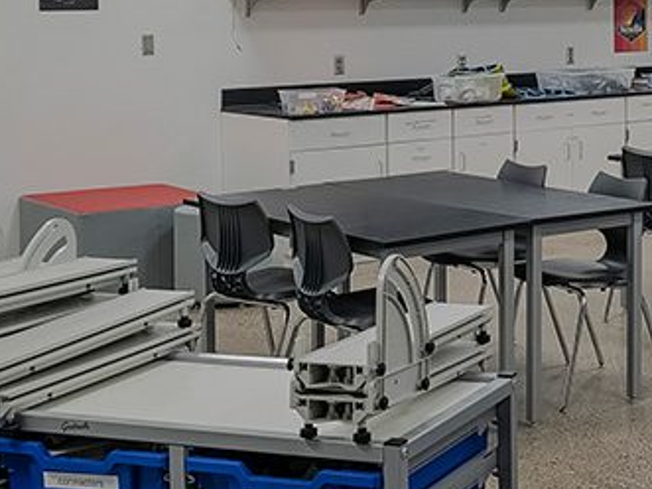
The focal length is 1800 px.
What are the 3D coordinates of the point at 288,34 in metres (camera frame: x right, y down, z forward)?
(-0.20, -1.19, 10.39)

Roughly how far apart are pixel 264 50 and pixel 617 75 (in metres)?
2.50

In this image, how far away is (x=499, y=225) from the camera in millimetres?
6298

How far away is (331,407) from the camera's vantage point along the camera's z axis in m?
2.80

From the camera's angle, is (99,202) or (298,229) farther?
(99,202)

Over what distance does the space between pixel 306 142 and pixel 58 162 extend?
127 cm

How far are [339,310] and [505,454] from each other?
10.3 feet

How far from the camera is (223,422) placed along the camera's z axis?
9.52 ft

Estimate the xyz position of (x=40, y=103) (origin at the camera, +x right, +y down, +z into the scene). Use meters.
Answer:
(-1.43, -0.72, 9.58)

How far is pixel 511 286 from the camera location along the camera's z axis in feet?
21.3

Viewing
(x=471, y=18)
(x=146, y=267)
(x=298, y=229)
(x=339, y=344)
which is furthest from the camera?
(x=471, y=18)

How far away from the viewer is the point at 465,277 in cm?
937

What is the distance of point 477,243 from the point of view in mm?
6284

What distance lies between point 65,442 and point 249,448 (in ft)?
1.20

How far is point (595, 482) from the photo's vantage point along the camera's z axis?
560 cm

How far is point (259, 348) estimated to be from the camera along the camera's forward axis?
7847 millimetres

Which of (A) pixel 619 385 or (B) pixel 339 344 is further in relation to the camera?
(A) pixel 619 385

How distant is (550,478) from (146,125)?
4.77 meters

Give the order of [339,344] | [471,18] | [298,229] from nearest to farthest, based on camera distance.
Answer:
[339,344]
[298,229]
[471,18]

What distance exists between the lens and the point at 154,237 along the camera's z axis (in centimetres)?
900

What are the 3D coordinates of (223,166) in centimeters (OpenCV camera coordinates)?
(-55, -43, 1024)

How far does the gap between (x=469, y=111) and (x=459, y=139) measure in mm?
171

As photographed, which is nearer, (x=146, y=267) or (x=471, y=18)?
(x=146, y=267)
